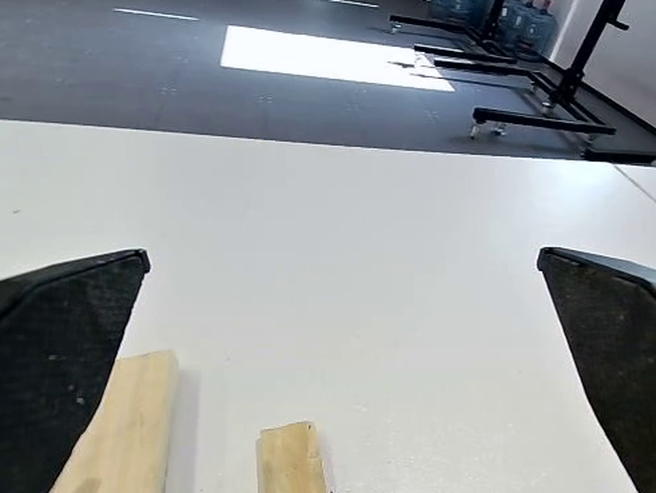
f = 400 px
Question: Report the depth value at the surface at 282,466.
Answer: 16.9 cm

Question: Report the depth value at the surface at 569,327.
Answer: 8.7 cm

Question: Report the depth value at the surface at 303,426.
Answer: 18.2 cm

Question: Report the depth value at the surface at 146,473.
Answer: 15.4 cm

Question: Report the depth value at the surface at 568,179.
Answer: 42.4 cm

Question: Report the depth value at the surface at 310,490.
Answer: 16.3 cm

